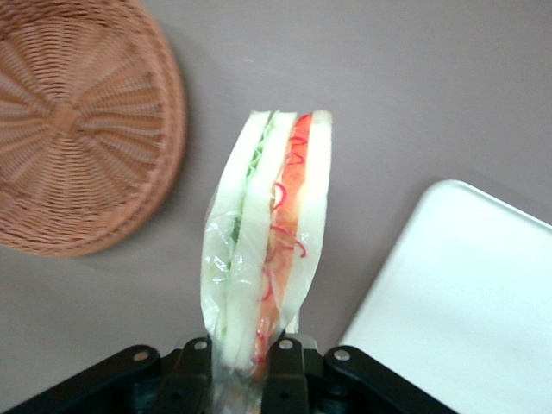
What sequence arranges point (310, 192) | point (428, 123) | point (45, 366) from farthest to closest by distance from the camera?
1. point (45, 366)
2. point (428, 123)
3. point (310, 192)

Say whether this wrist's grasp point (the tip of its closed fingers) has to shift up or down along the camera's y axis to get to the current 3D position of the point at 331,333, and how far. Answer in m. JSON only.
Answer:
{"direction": "down", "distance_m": 0.097}

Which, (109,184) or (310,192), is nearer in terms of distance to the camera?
(310,192)

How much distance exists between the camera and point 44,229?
372mm

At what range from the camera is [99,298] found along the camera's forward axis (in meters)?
0.42

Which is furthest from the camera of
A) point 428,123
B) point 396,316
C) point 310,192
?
point 396,316

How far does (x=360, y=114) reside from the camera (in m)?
0.37

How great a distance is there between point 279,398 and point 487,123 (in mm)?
389

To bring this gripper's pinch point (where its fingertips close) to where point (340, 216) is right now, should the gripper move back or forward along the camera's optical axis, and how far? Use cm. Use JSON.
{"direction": "forward", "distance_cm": 22.5}

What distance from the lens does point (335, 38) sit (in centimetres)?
36.0

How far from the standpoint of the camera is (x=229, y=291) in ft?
0.41

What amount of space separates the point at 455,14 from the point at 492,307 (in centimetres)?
32.9

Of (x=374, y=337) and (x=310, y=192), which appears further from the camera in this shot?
(x=374, y=337)

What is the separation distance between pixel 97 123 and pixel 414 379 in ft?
1.58

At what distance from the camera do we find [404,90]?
1.194ft

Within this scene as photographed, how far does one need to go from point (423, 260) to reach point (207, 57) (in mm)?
335

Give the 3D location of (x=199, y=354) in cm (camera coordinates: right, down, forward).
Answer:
(-2.6, 4.8, 11.1)

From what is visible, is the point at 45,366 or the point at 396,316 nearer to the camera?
the point at 396,316

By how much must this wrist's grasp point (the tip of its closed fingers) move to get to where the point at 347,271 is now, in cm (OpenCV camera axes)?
(9.4, 1.8, 23.3)

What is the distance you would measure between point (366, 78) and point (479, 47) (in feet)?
0.40

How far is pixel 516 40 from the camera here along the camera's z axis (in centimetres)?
35.1

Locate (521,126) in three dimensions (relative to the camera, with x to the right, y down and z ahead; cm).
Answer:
(26.5, -9.3, 36.3)

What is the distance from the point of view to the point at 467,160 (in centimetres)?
37.1

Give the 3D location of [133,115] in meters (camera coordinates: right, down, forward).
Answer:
(-0.160, -0.106, 0.368)

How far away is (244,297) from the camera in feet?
0.40

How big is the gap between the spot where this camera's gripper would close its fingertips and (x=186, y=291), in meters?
0.27

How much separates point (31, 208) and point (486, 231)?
525 millimetres
